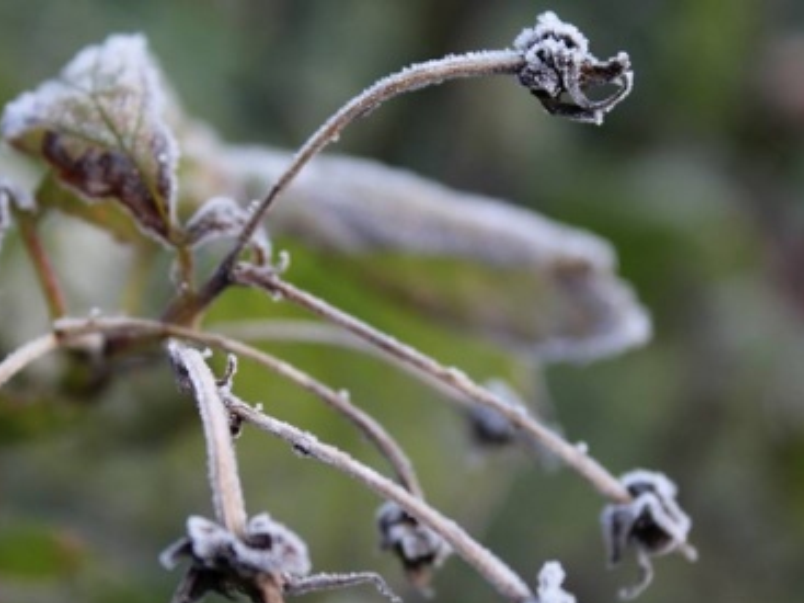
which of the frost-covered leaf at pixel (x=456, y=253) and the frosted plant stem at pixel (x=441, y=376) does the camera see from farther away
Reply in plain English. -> Of the frost-covered leaf at pixel (x=456, y=253) and the frosted plant stem at pixel (x=441, y=376), the one sitting further away is the frost-covered leaf.
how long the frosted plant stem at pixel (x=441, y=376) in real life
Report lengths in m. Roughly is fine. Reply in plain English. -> Measured end to end, the frosted plant stem at pixel (x=441, y=376) is approximately 0.03 m.
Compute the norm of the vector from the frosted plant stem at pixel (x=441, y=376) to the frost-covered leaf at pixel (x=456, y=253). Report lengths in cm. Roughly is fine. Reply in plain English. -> Measured point to point, the frosted plant stem at pixel (x=441, y=376) and the frost-covered leaf at pixel (x=456, y=253) are 5 cm apart.
